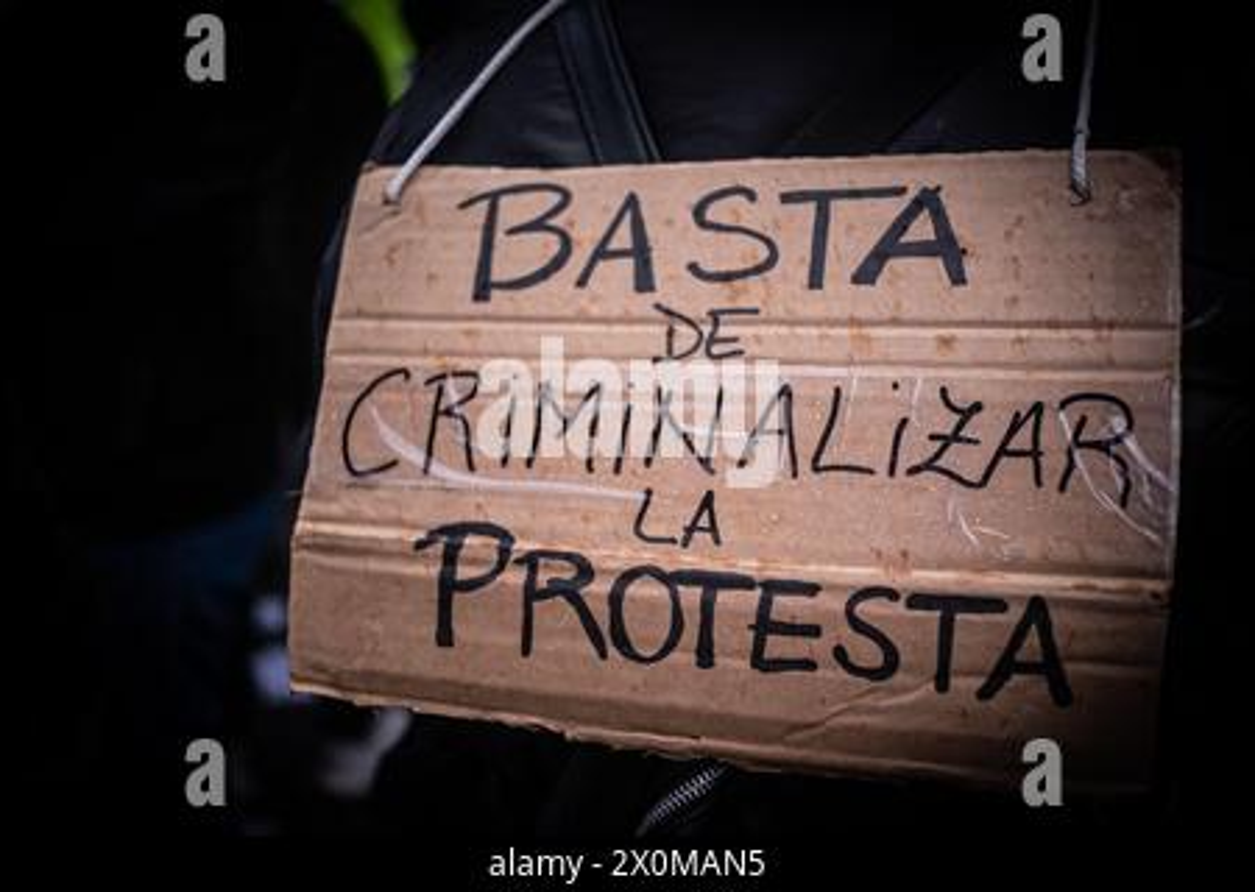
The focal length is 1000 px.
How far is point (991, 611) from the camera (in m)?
0.436
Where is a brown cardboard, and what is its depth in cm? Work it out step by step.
Position in the image: (801, 531)
Endpoints: (316, 464), (1169, 464)
Size in pixels = 1169 - 316 = 853 px
Real size ≈ 39.0 cm
Distance from the camera = focal length × real size / size in pixels = 1000 × 39.0 / 853 = 45.7 cm
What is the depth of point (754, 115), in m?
0.515
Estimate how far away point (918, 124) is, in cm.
49.3
